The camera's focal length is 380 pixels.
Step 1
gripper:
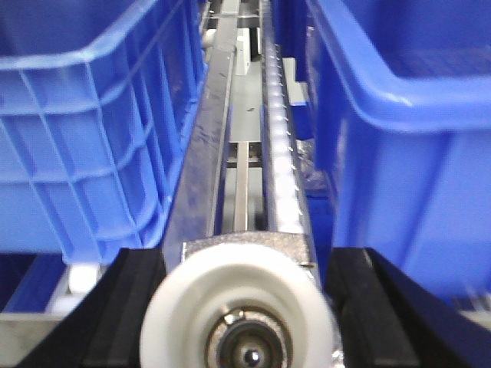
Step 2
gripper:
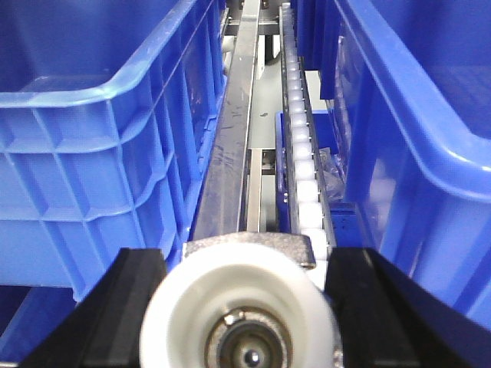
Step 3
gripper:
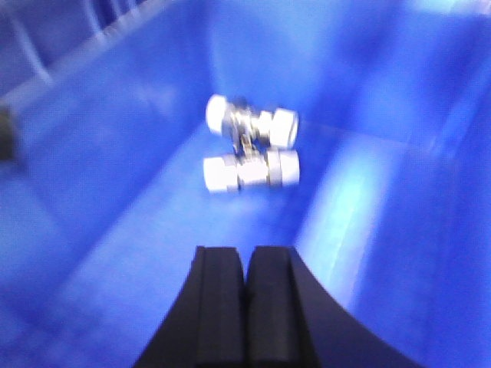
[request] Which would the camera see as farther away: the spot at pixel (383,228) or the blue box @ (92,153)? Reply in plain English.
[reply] Comparing the spot at pixel (383,228) with the blue box @ (92,153), the object at greater depth is the spot at pixel (383,228).
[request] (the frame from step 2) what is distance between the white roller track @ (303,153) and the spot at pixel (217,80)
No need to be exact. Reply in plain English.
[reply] A string stretched from the white roller track @ (303,153) to the spot at pixel (217,80) would measure 17 cm.
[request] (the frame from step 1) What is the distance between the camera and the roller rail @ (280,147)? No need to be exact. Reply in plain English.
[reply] From the lens, the roller rail @ (280,147) is about 42 cm away.
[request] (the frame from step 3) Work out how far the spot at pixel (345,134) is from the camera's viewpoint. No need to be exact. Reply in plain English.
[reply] Measured from the camera, the spot at pixel (345,134) is 44 cm away.
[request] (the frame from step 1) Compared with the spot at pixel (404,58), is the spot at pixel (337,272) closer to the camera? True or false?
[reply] True
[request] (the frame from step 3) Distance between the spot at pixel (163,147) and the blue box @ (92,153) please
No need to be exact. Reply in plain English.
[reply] A string stretched from the spot at pixel (163,147) to the blue box @ (92,153) would measure 10 cm.
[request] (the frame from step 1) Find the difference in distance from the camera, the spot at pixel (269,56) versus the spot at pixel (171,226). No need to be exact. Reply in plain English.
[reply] Measured from the camera, the spot at pixel (269,56) sits behind the spot at pixel (171,226) by 32 cm.
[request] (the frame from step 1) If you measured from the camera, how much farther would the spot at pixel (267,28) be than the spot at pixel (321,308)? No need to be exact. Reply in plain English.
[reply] From the viewpoint, the spot at pixel (267,28) is farther than the spot at pixel (321,308) by approximately 63 cm.
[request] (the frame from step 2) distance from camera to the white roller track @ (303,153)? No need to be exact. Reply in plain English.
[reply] The estimated depth of the white roller track @ (303,153) from the camera is 43 cm.
